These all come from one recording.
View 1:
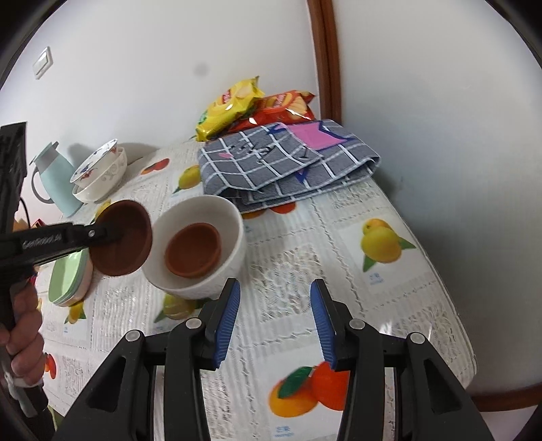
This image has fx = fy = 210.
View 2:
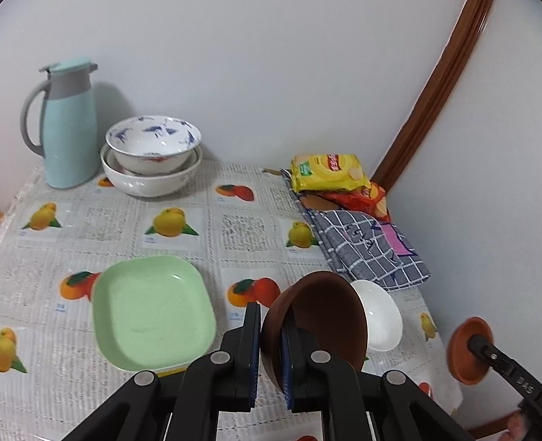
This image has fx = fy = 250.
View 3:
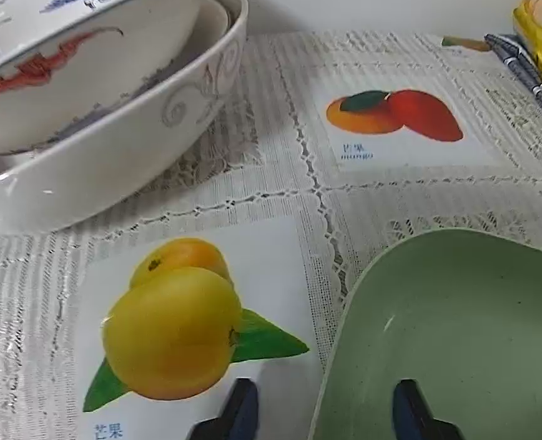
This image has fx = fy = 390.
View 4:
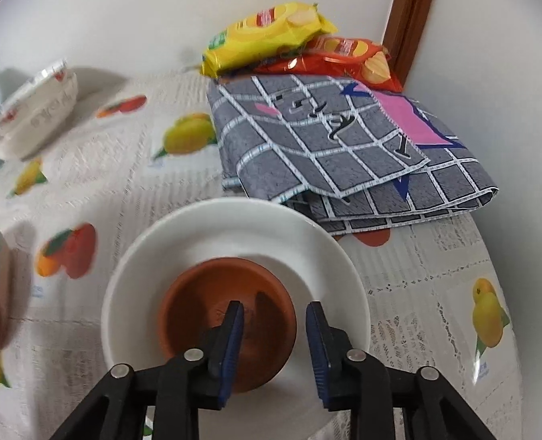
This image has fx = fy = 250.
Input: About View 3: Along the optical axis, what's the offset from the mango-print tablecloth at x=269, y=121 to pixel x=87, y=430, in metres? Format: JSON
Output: {"estimate_m": -0.094}
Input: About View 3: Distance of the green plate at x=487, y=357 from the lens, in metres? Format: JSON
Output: {"estimate_m": 0.122}
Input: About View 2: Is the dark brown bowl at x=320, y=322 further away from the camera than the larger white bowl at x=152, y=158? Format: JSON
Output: {"estimate": false}
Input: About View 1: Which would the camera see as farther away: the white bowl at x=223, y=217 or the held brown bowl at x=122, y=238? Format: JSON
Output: {"estimate": "white bowl"}
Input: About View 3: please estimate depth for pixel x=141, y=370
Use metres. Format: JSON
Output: {"estimate_m": 0.129}
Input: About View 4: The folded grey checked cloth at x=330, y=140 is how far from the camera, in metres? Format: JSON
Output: {"estimate_m": 0.204}
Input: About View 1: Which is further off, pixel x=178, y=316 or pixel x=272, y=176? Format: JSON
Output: {"estimate": "pixel x=272, y=176"}
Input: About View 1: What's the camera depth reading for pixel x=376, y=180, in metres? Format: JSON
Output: {"estimate_m": 0.484}
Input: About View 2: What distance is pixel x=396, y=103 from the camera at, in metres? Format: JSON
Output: {"estimate_m": 0.596}
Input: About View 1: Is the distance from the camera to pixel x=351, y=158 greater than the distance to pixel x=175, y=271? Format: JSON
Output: {"estimate": true}
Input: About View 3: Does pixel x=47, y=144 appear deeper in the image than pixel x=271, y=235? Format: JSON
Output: {"estimate": false}
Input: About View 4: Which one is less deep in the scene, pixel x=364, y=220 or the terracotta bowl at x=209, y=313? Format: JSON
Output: {"estimate": "terracotta bowl at x=209, y=313"}
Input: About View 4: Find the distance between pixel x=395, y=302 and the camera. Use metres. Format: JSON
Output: {"estimate_m": 0.155}
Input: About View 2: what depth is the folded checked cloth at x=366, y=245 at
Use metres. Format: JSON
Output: {"estimate_m": 0.488}
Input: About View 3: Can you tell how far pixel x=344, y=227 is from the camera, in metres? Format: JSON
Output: {"estimate_m": 0.166}
